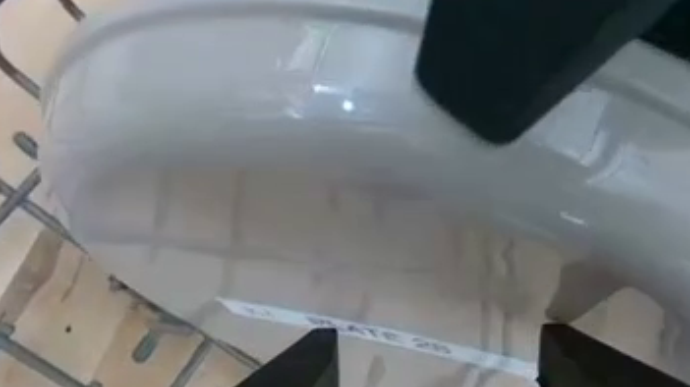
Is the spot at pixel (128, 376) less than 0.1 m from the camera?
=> no
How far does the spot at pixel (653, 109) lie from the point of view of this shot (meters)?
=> ~0.075 m
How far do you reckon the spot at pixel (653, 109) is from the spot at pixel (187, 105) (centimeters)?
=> ~5.8 cm
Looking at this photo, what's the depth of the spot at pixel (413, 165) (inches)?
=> ~3.1 in
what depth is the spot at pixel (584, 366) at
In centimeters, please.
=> ~8.5 cm
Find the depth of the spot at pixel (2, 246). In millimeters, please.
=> ~249 mm
